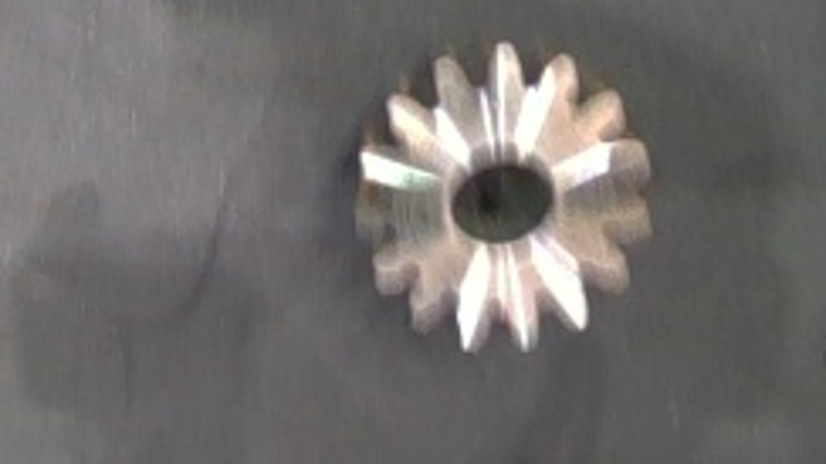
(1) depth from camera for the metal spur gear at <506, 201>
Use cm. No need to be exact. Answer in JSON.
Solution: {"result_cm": 16}
